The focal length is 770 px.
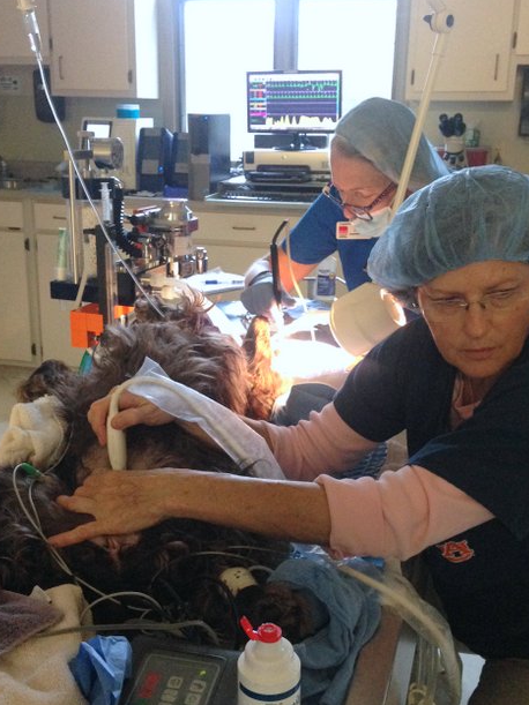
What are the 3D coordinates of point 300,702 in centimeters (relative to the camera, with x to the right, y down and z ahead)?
(4, 37, 81)

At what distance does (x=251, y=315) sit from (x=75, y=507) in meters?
1.03

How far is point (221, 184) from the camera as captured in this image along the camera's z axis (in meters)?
4.08

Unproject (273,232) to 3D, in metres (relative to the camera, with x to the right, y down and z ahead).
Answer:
(0.04, -0.59, 3.81)

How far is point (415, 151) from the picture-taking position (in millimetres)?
1551

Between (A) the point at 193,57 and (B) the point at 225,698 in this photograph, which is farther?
(A) the point at 193,57

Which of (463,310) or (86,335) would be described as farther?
(86,335)

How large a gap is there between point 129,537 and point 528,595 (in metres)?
0.57

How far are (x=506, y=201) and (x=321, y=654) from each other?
0.65 meters

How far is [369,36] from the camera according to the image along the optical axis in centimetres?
427

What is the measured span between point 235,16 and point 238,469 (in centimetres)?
382

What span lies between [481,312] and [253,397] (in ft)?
1.89

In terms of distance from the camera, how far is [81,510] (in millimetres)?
1047

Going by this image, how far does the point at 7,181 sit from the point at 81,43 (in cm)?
89

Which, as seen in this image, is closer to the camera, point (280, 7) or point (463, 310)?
point (463, 310)

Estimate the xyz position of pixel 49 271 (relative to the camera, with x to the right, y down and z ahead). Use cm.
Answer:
(-115, -43, 413)

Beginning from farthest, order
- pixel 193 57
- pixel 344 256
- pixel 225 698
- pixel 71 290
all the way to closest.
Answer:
pixel 193 57 > pixel 344 256 > pixel 71 290 > pixel 225 698

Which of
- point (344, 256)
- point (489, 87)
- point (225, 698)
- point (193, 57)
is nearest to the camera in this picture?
point (225, 698)

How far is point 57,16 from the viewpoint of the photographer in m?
4.07

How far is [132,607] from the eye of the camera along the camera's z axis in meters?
0.95

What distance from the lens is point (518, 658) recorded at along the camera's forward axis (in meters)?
1.18

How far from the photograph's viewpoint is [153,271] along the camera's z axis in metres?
1.82

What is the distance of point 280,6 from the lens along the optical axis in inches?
168
